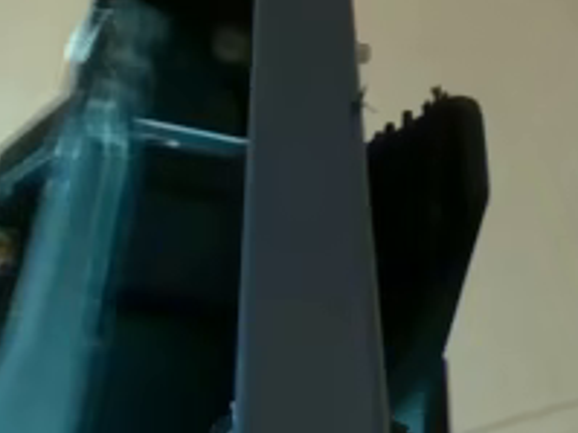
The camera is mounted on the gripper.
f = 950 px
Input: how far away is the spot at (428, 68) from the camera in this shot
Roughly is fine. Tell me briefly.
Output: It's roughly 85 cm from the lens.
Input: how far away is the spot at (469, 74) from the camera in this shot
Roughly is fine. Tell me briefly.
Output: It's roughly 85 cm from the lens.
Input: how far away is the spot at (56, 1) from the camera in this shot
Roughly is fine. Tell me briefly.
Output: It's roughly 88 cm from the lens.
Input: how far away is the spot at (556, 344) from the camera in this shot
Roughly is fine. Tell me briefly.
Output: It's roughly 80 cm from the lens.
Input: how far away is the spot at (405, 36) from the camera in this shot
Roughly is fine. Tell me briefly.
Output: It's roughly 86 cm from the lens.
